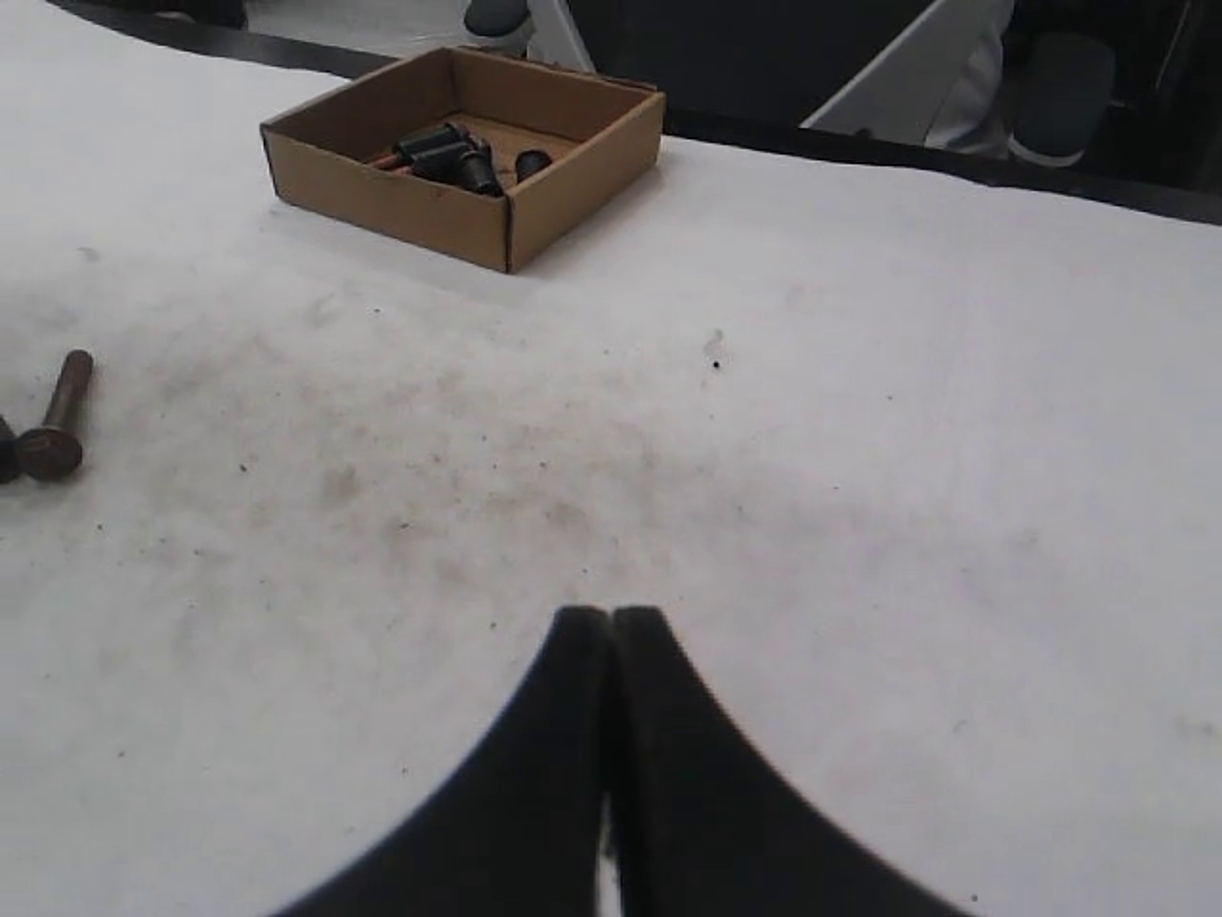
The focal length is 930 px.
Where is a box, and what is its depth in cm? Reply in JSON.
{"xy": [573, 182], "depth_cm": 46.5}
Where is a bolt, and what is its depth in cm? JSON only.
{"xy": [58, 413], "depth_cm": 34.1}
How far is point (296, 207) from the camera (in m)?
0.491
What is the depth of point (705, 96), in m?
0.817
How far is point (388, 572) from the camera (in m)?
0.300
